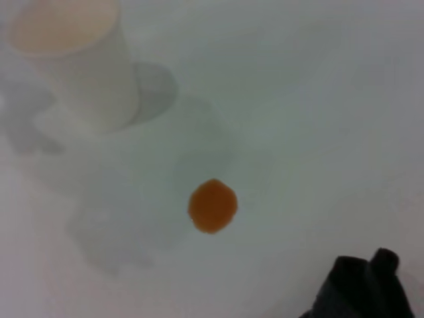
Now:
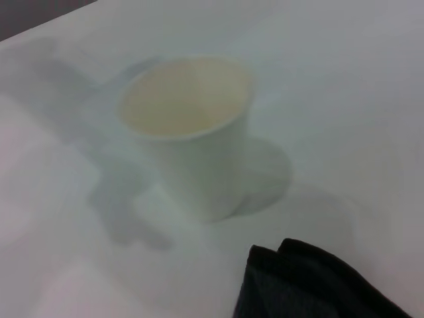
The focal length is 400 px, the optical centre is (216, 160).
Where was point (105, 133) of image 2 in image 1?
[10, 72]
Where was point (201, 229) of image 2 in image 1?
[97, 141]
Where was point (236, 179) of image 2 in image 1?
[119, 96]
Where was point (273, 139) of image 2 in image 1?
[158, 66]
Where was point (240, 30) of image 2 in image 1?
out of view
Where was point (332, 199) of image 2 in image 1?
[201, 108]
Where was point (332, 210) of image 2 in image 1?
[200, 116]
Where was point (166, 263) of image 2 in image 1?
[67, 169]
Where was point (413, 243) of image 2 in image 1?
[256, 133]
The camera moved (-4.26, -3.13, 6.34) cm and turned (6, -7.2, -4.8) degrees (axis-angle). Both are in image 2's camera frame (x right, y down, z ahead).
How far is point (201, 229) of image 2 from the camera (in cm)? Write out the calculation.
Same point in image 1: (97, 141)
Lens distortion: small
Corrected for the turn = (97, 141) rotated by (-6, 7.2, 4.8) degrees = (150, 175)
Disparity in y = 175 - 229 = -54 px
Pixels from centre = 175 - 160 = 15 px
Depth = (focal length * move down - pixels from centre * move ahead) / disparity = (400 * (-3.13) - 15 * 6.34) / (-54) = (-1252 - 95.1) / (-54) = -1347.1 / (-54) = 24.9 cm
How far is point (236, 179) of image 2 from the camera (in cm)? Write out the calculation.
Same point in image 1: (119, 96)
Lens distortion: small
Corrected for the turn = (119, 96) rotated by (-6, 7.2, 4.8) degrees = (175, 134)
Disparity in x = 175 - 236 = -61 px
Pixels from centre = 175 - 216 = -41 px
Depth = (focal length * move right - pixels from centre * move ahead) / disparity = (400 * (-4.26) - (-41) * 6.34) / (-61) = (-1704 - (-259.94)) / (-61) = -1444.06 / (-61) = 23.7 cm
